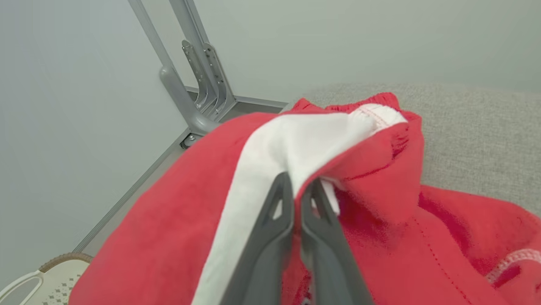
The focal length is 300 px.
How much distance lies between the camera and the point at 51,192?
0.567 meters

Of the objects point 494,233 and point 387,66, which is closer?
point 494,233

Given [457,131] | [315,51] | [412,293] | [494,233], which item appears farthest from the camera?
[315,51]

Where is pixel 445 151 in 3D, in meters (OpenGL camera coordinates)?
(0.134, 0.001, -0.219)

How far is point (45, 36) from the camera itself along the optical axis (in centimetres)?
50.4

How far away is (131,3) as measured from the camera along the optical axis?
0.612 metres

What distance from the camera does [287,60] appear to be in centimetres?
71.1

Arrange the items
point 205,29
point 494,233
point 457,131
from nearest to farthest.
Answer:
point 494,233, point 457,131, point 205,29

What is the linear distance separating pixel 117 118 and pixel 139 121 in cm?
5.4

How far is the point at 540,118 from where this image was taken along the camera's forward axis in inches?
8.66

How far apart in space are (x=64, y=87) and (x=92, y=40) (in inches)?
3.98

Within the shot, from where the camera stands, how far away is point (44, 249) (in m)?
0.580

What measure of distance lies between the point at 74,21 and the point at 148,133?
0.873 ft

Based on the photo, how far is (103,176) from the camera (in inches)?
25.53

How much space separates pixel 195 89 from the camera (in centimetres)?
84.1

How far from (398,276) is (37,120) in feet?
2.011

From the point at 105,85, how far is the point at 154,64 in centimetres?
12.3

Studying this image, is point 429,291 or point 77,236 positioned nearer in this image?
point 429,291

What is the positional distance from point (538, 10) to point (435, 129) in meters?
0.364

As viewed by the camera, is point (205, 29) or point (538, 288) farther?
point (205, 29)

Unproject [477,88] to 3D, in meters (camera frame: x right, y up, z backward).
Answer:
(0.192, 0.060, -0.266)

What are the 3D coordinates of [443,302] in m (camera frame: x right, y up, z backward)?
(0.070, -0.061, -0.113)

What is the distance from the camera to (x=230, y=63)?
2.673 feet
